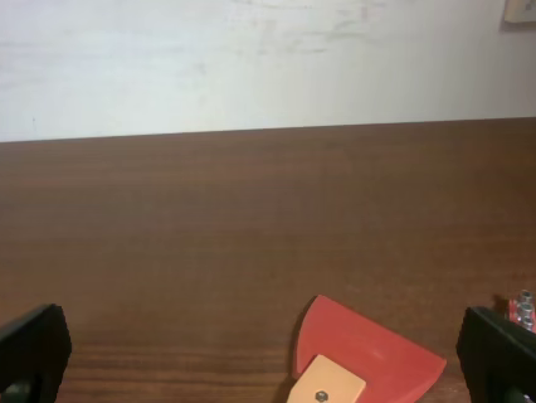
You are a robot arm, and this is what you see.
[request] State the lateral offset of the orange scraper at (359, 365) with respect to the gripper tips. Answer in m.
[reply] right: 0.063 m
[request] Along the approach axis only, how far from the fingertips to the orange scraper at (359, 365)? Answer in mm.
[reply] around 115 mm
